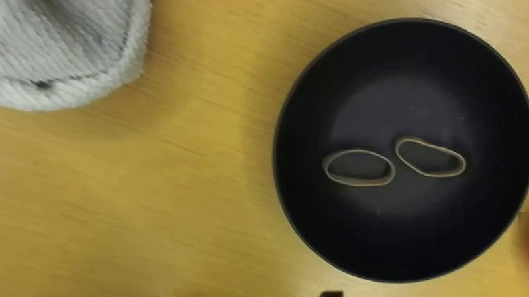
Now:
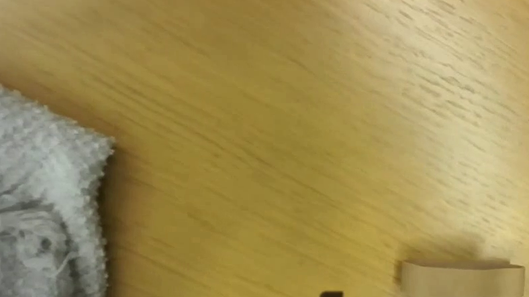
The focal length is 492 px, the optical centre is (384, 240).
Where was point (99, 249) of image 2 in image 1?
out of view
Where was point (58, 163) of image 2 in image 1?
out of view
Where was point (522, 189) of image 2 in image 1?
out of view
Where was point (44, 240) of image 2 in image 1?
out of view
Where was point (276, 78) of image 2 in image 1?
out of view
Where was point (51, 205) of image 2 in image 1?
out of view
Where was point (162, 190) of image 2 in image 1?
out of view
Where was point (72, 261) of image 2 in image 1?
out of view
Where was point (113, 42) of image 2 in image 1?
out of view
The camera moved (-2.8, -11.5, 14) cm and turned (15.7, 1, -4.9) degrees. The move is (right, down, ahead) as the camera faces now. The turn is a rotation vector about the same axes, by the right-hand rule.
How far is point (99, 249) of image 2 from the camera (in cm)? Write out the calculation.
Same point in image 1: out of view, so can't triangulate
Estimated depth: about 19.2 cm
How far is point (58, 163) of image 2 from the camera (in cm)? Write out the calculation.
Same point in image 1: out of view, so can't triangulate
Estimated depth: about 17.9 cm
